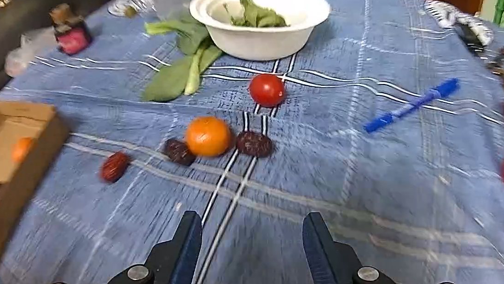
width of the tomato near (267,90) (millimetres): 32
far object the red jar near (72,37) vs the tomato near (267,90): red jar
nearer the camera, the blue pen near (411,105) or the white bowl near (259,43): blue pen
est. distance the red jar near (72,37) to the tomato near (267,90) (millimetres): 380
